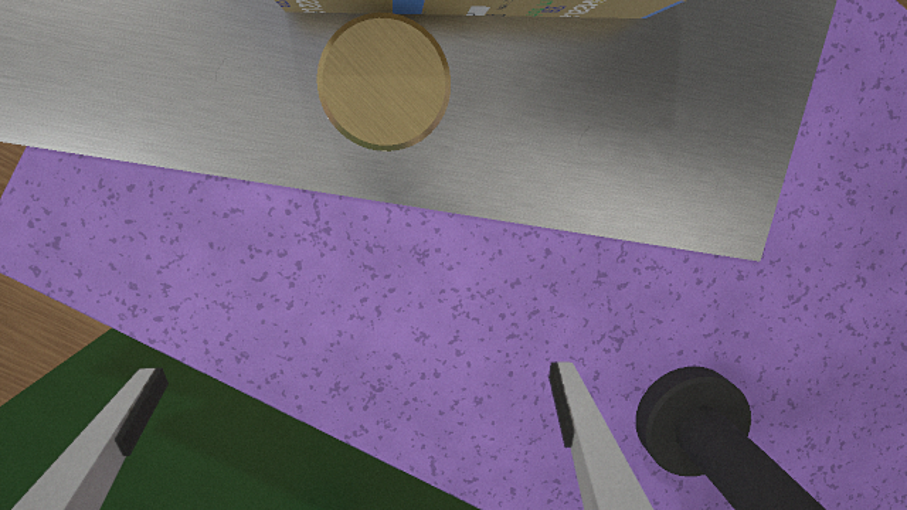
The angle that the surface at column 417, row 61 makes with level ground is 0 degrees.
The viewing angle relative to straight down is 14 degrees.
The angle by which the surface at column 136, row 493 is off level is 90 degrees.
